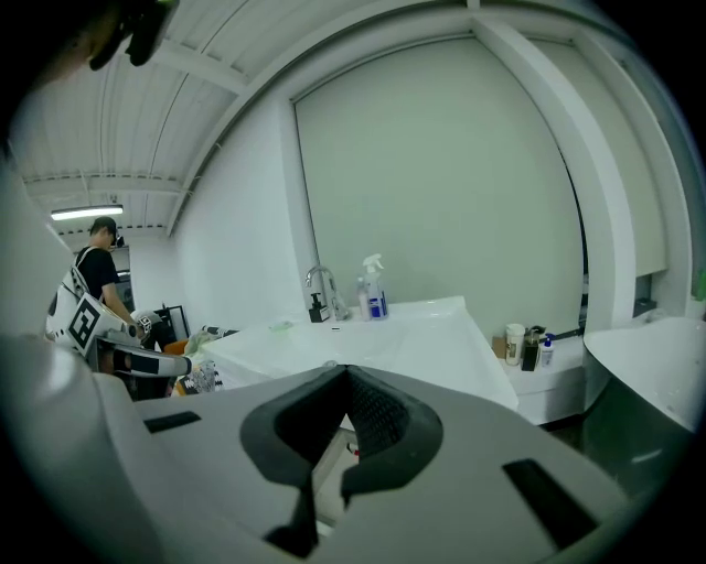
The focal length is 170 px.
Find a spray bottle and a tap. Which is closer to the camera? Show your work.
Spray bottle: pixel (376, 296), depth ~ 60.9 cm
Tap: pixel (342, 312), depth ~ 71.6 cm
Comparison: 60.9 < 71.6
Closer: spray bottle
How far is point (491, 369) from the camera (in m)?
0.209
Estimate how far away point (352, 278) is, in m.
0.965
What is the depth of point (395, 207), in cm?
80.2
